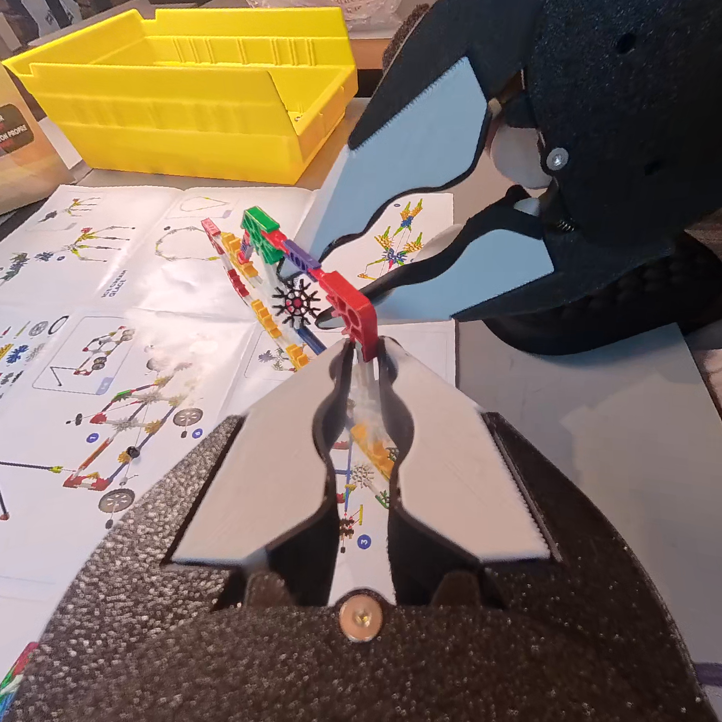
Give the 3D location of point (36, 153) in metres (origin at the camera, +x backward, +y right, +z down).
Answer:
(-0.418, -0.339, -0.216)

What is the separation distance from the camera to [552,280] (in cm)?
13.0

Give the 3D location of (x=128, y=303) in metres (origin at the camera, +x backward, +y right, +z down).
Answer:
(-0.308, -0.185, -0.045)

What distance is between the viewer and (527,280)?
5.20 inches

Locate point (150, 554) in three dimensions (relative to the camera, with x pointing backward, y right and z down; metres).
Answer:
(-0.063, -0.036, 0.034)

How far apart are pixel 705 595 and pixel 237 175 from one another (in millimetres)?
495

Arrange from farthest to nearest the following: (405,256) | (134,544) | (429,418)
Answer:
(405,256)
(429,418)
(134,544)

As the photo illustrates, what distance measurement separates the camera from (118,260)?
0.344 metres

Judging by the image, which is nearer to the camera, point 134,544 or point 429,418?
point 134,544

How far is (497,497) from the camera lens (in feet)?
0.237

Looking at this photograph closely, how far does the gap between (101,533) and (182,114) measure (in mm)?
375

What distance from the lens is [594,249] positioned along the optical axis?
120 millimetres

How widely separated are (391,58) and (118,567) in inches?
8.95

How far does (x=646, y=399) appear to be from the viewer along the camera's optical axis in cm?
21.8

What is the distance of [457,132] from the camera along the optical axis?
0.112 m

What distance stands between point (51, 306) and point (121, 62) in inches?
14.92

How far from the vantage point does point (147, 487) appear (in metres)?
0.208

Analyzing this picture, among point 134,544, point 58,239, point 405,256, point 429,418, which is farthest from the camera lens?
point 58,239

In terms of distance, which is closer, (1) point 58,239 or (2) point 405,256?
(2) point 405,256

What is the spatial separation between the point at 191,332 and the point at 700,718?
30.0 centimetres

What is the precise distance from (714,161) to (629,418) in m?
0.158

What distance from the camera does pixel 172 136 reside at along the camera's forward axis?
40.3cm
